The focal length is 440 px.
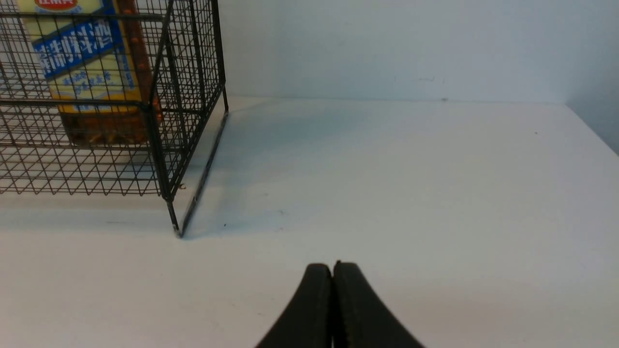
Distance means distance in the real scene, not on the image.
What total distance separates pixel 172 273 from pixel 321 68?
34.3 centimetres

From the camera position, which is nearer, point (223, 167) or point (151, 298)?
point (151, 298)

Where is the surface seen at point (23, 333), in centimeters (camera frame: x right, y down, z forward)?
(-19.8, 10.2, 29.4)

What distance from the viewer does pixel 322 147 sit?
49.5 centimetres

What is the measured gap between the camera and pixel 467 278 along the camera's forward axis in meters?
0.343

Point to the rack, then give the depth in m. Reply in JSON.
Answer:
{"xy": [160, 144], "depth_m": 0.330}

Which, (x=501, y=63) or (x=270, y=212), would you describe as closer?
(x=270, y=212)

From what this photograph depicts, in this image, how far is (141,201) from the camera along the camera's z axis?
1.347 feet

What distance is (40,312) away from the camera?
30.7 centimetres

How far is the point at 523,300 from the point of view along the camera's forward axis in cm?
32.6

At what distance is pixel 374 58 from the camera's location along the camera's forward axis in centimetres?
56.6

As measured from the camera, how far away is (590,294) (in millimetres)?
333

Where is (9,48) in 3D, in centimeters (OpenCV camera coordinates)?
(-37.9, -16.4, 53.6)

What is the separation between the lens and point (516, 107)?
0.585 m

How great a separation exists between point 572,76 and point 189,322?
54.9cm

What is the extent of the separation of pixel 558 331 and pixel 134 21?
398mm

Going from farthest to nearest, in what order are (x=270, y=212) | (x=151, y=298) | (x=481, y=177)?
1. (x=481, y=177)
2. (x=270, y=212)
3. (x=151, y=298)

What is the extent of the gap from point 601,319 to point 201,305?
0.287m
